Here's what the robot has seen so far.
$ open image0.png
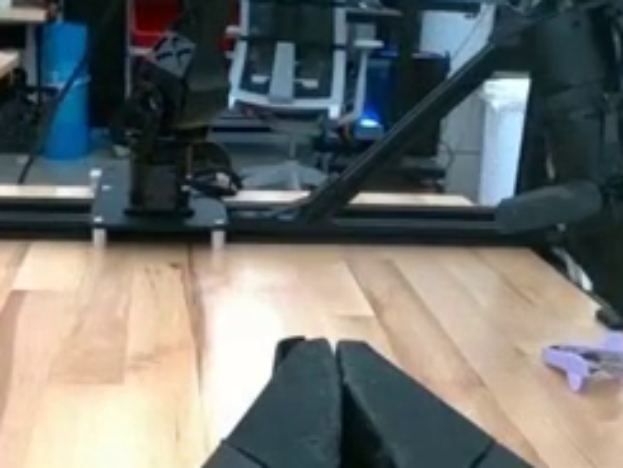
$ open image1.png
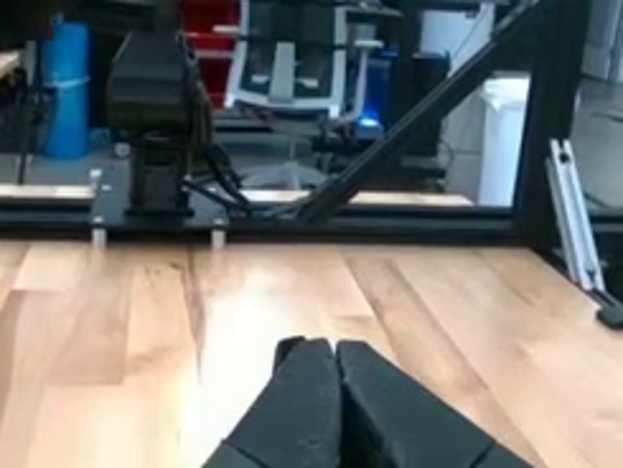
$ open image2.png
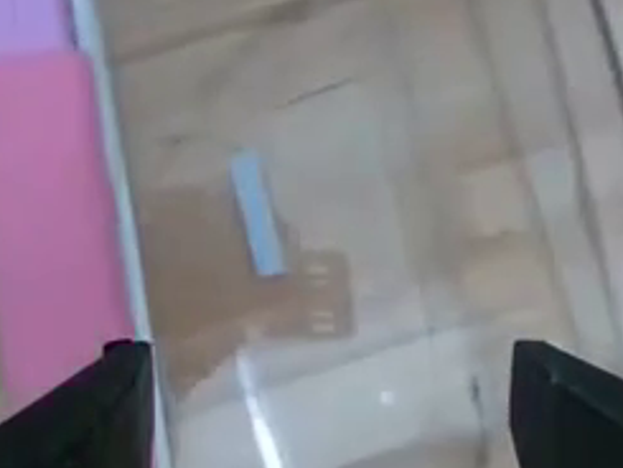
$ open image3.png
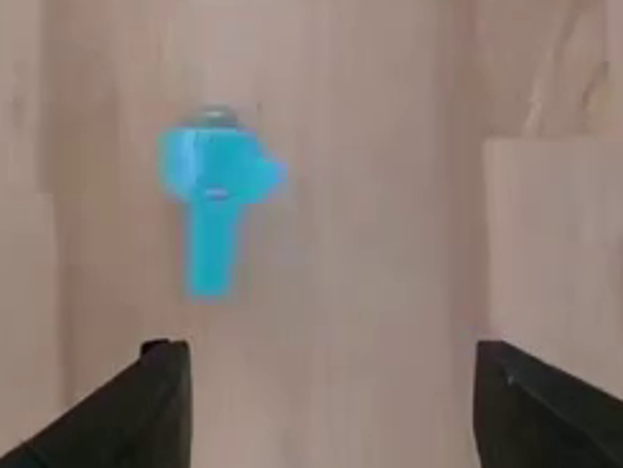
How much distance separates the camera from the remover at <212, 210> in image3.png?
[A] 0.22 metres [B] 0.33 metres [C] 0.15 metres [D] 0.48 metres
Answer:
A
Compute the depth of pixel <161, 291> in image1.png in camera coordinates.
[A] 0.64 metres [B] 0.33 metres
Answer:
A
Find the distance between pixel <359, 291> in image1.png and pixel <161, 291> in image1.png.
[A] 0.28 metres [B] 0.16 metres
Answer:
B
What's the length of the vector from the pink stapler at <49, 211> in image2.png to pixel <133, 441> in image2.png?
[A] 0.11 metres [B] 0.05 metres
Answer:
A
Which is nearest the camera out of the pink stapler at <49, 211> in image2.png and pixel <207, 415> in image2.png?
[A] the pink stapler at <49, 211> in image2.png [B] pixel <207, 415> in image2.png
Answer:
A
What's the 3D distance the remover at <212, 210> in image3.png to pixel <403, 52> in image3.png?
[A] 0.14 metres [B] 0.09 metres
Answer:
B
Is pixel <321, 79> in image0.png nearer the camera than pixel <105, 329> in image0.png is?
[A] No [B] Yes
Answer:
A
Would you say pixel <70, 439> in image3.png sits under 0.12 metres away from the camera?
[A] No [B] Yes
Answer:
B
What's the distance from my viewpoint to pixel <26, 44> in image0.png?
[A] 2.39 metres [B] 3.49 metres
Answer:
B
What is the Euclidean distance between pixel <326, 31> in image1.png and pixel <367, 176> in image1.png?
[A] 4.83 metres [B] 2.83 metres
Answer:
B
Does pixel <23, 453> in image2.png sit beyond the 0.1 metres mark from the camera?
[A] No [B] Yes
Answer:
A
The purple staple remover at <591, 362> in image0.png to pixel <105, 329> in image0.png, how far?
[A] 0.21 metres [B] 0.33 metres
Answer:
B
